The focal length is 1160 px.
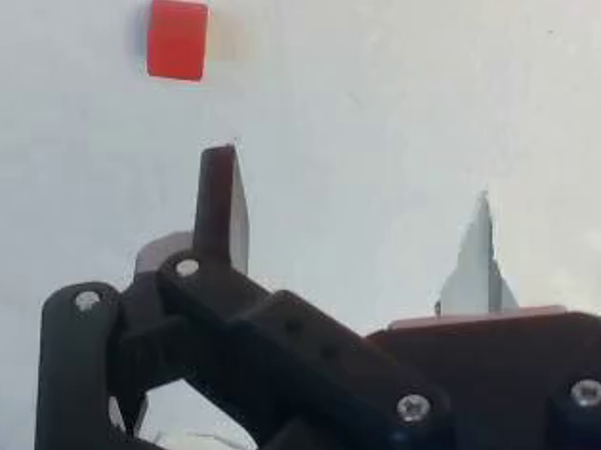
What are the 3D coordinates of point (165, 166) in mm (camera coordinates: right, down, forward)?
(-80, -34, 687)

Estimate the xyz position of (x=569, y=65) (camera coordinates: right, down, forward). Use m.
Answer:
(0.144, -0.085, 0.634)

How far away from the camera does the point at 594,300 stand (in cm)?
75.7

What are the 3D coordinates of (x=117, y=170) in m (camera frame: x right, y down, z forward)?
(-0.109, -0.032, 0.690)

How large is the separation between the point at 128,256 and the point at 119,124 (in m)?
0.106

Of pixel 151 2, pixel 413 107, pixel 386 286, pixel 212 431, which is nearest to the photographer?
pixel 151 2

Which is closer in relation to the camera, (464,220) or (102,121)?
(102,121)

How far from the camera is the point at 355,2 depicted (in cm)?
61.0

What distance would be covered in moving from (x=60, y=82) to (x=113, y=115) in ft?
0.115

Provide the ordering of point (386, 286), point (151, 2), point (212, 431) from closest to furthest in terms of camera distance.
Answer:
point (151, 2), point (386, 286), point (212, 431)

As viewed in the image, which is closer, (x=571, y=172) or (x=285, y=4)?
(x=285, y=4)

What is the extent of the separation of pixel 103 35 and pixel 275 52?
0.302 ft

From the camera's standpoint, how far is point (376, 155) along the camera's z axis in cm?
67.9

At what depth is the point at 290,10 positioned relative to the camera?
61.3 centimetres

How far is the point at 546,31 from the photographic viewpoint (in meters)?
0.620

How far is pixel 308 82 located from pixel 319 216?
99 millimetres

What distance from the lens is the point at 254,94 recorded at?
0.651 metres

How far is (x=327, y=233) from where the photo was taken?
722 millimetres

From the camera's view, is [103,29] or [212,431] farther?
[212,431]

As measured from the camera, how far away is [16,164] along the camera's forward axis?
689 mm

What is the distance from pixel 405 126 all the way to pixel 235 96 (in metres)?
0.098

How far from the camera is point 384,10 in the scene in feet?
2.009

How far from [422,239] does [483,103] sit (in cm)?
10.8
